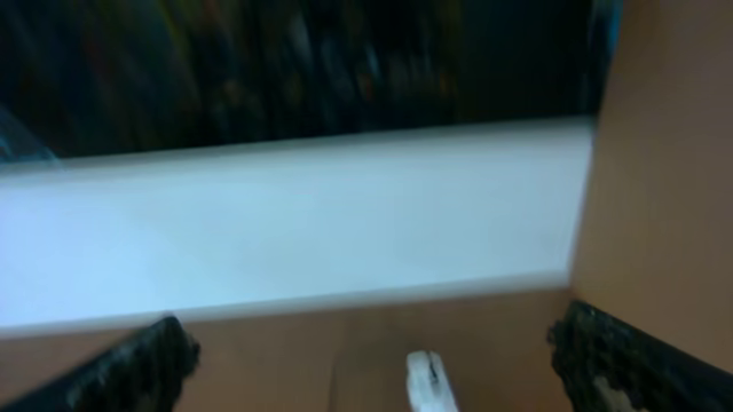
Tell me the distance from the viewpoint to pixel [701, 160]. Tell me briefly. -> From where the picture was taken, pixel [701, 160] is about 0.557 m away.
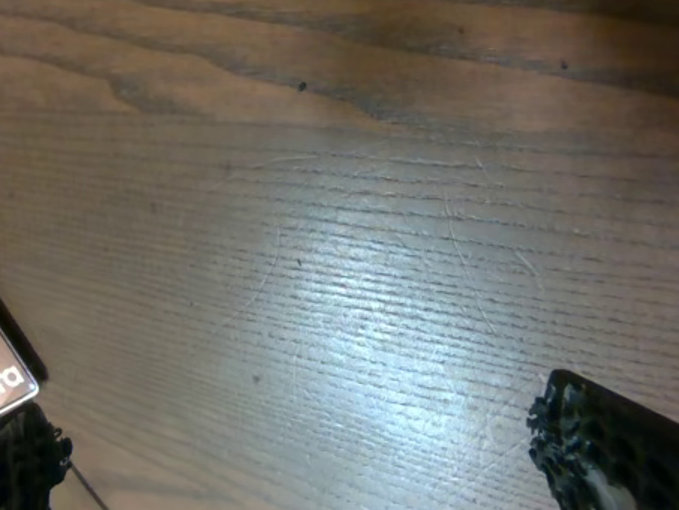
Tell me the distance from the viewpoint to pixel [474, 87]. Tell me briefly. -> From where the picture was taken, pixel [474, 87] is about 0.138 m away.
